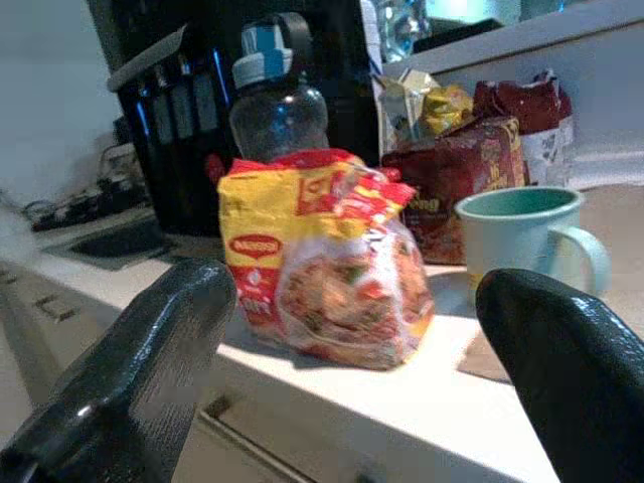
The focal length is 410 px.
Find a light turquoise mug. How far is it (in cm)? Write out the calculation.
Pixel: (515, 226)
Endpoints: (465, 245), (595, 239)
Size in the image = √((595 − 465)² + (245 − 239)²) = 130 px
True size ≈ 8.1 cm
Distance from the camera = focal length × true size / size in the image = 410 × 8.1 / 130 = 25.5 cm
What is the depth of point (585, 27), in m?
0.527
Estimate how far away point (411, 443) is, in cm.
21.9
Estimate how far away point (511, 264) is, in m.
0.276
